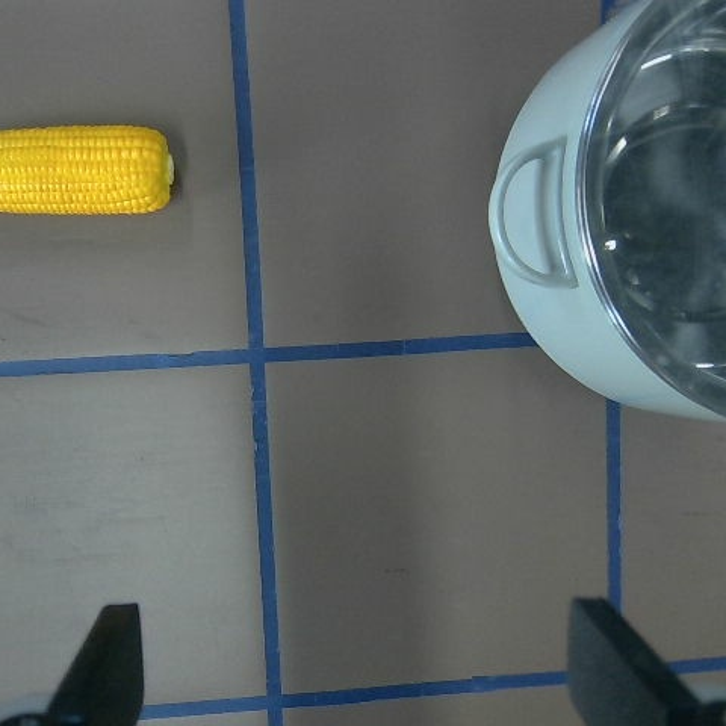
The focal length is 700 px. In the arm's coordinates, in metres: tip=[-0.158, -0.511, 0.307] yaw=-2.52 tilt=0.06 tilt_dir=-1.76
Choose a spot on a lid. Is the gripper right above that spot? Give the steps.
Lid: pixel (675, 173)
Going straight down, the gripper lands at: (293, 423)
Offset right in the image ≈ 0.234 m
Offset up in the image ≈ 0.157 m
Image right, in the arm's axes = (cos(yaw), sin(yaw)) = (cos(-2.52), sin(-2.52)) = (-0.813, -0.582)
Image up, in the arm's axes = (-sin(yaw), cos(yaw)) = (0.582, -0.813)
Move = offset right × image right + offset up × image up = 0.234 × (-0.813, -0.582) + 0.157 × (0.582, -0.813) = (-0.099, -0.264) m
Target = tip + move = (-0.158, -0.511) + (-0.099, -0.264) = (-0.257, -0.775) m
Length of the move = √((-0.099)² + (-0.264)²) = 0.282 m
Lined up (within 0.02 m)? 0.282 ≥ 0.02, so no
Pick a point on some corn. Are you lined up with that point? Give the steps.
Corn: pixel (64, 170)
Going straight down, the gripper lands at: (293, 423)
Offset right in the image ≈ -0.133 m
Offset up in the image ≈ 0.157 m
Image right, in the arm's axes = (cos(yaw), sin(yaw)) = (cos(-2.52), sin(-2.52)) = (-0.813, -0.582)
Image up, in the arm's axes = (-sin(yaw), cos(yaw)) = (0.582, -0.813)
Move = offset right × image right + offset up × image up = -0.133 × (-0.813, -0.582) + 0.157 × (0.582, -0.813) = (0.200, -0.050) m
Target = tip + move = (-0.158, -0.511) + (0.200, -0.050) = (0.042, -0.561) m
Length of the move = √(0.200² + (-0.050)²) = 0.206 m
Lined up (within 0.02 m)? 0.206 ≥ 0.02, so no
